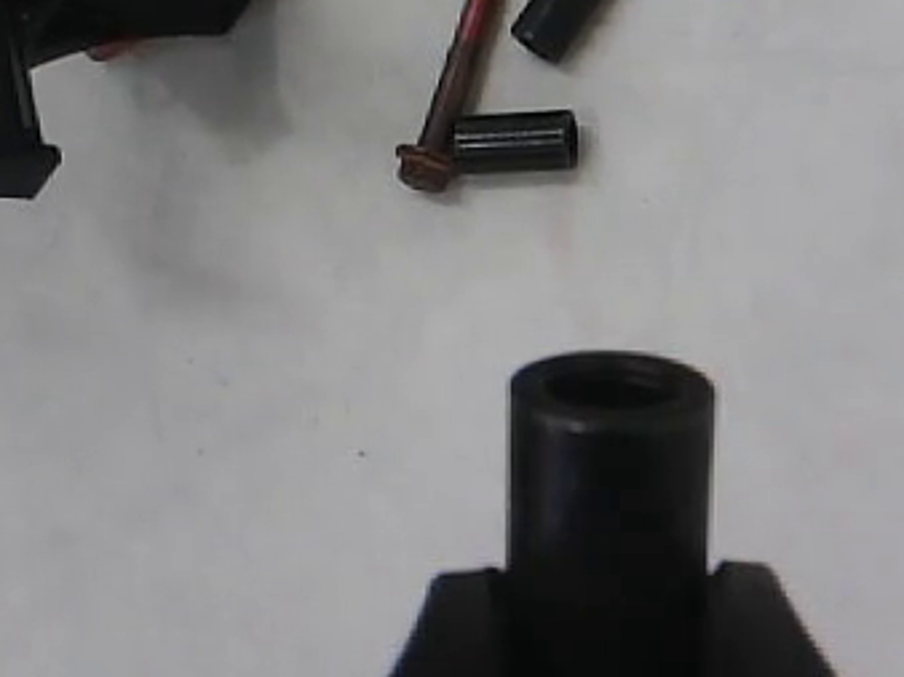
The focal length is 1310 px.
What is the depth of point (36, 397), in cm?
41.8
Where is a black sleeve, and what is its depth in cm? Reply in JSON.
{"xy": [611, 509], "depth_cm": 10.7}
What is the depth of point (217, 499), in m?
0.399
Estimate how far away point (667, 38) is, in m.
0.395
